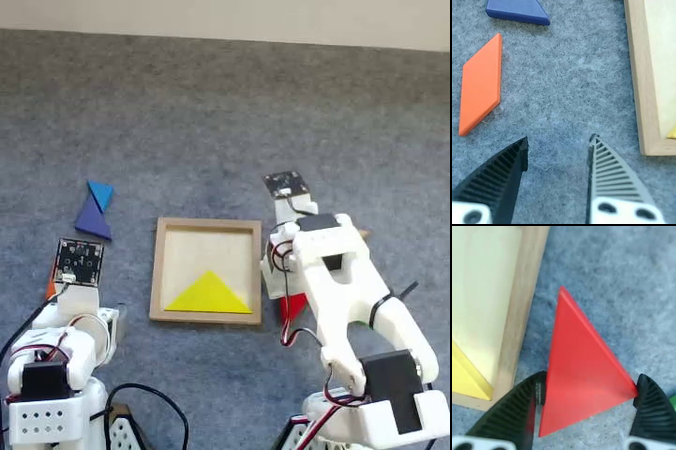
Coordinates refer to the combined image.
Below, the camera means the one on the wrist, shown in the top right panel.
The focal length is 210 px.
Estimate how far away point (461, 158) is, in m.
0.142
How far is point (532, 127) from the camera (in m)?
0.140
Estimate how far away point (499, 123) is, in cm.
14.3
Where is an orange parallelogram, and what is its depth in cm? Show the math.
Pixel: (480, 84)
Endpoints: (461, 83), (500, 86)
Size in the image = √((500 − 461)² + (86 − 83)²) = 39 px
True size ≈ 2.7 cm
Depth = focal length × true size / size in the image = 210 × 2.7 / 39 = 14.5 cm
